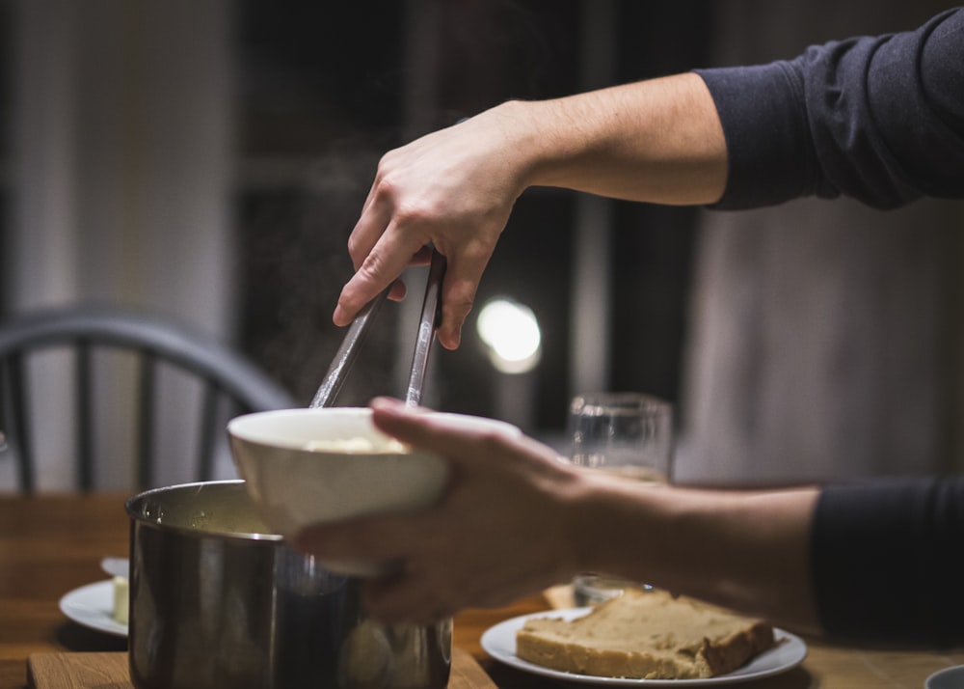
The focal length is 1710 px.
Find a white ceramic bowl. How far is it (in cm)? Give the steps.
Position in the image: (334, 468)
Endpoints: (236, 465), (517, 433)
Apparent size = √((517 − 236)² + (465 − 433)²) = 283 px
Actual size ≈ 14.4 cm
Depth = focal length × actual size ÷ apparent size = 1710 × 14.4 ÷ 283 = 87.0 cm
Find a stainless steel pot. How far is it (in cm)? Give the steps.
Position in the image: (254, 605)
Endpoints: (132, 556), (444, 683)
Apparent size = √((444 − 132)² + (683 − 556)²) = 337 px
Actual size ≈ 18.5 cm
Depth = focal length × actual size ÷ apparent size = 1710 × 18.5 ÷ 337 = 93.9 cm
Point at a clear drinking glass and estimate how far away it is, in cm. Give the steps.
Position in the image: (619, 454)
Endpoints: (598, 601), (629, 393)
Apparent size = √((629 − 598)² + (601 − 393)²) = 210 px
Actual size ≈ 17.2 cm
Depth = focal length × actual size ÷ apparent size = 1710 × 17.2 ÷ 210 = 140.1 cm
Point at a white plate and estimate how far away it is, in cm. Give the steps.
Position in the image: (754, 669)
Endpoints: (482, 646), (794, 666)
Apparent size = √((794 − 482)² + (666 − 646)²) = 313 px
Actual size ≈ 21.3 cm
Depth = focal length × actual size ÷ apparent size = 1710 × 21.3 ÷ 313 = 116.4 cm
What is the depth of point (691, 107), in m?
1.331
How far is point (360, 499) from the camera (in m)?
0.870
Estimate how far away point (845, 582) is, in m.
0.863
